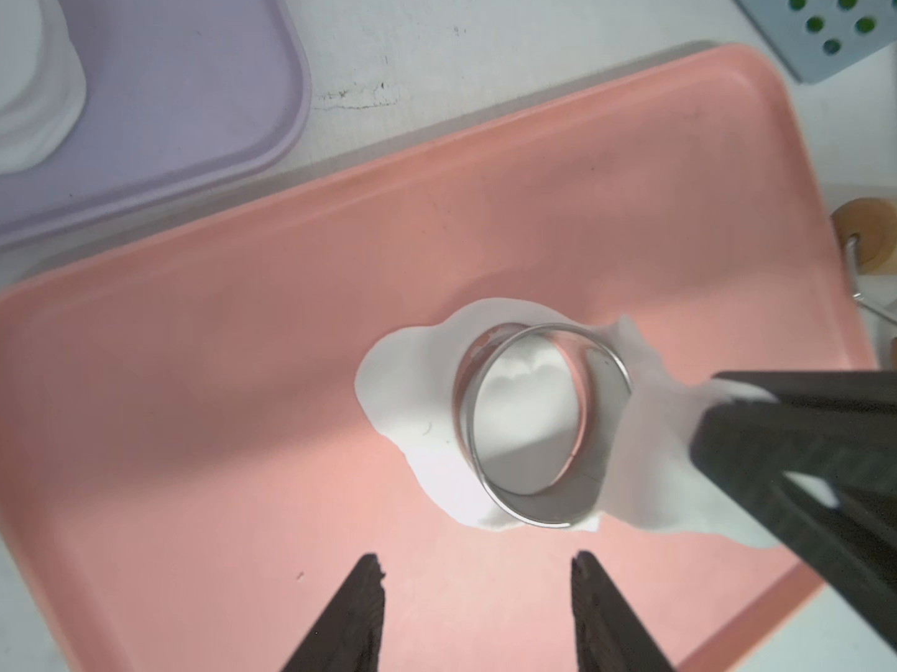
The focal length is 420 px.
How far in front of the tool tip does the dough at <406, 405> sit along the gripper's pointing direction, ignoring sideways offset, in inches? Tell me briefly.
Looks like 3.3 inches.
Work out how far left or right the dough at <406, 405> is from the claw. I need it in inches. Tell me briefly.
From here, 0.7 inches to the left.
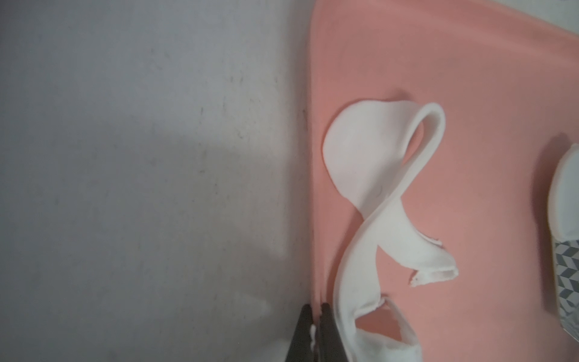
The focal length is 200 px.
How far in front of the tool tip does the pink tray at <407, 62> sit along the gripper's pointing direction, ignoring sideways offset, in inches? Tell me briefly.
Looks like 2.3 inches.
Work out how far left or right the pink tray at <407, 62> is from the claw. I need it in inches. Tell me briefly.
From here, 2.1 inches to the right.
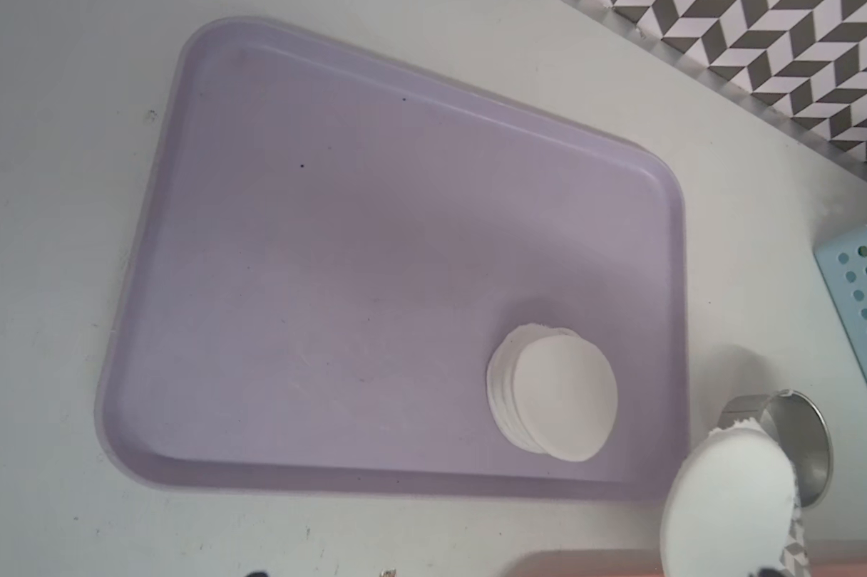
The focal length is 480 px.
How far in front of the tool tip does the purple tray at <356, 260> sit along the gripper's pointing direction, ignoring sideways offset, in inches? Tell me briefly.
Looks like 7.8 inches.
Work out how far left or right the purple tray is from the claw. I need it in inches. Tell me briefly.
From here, 2.8 inches to the left.
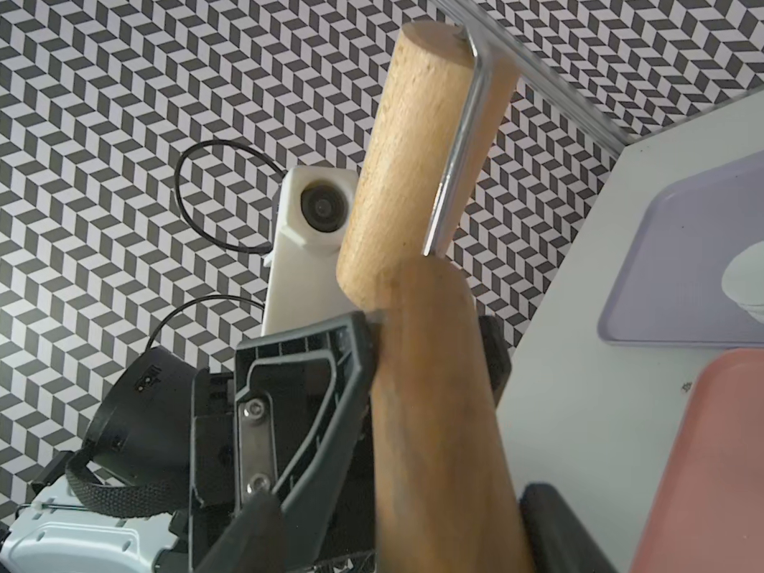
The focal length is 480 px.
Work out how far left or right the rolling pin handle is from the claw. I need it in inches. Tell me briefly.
From here, 0.4 inches to the right.
